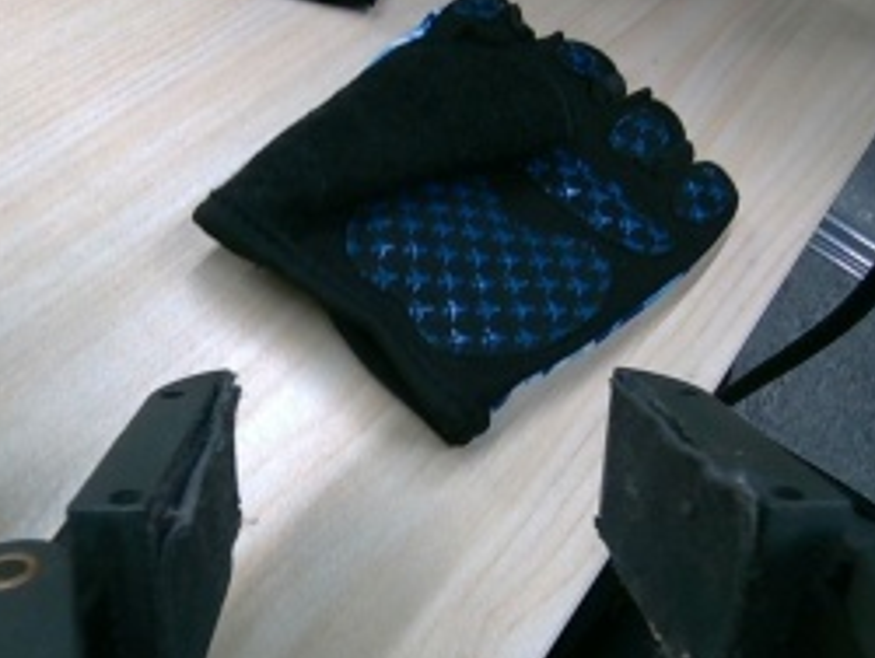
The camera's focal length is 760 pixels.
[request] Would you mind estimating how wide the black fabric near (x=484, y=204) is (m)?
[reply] Somewhere near 0.076 meters.
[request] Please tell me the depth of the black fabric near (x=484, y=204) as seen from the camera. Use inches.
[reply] Approximately 6.4 inches.
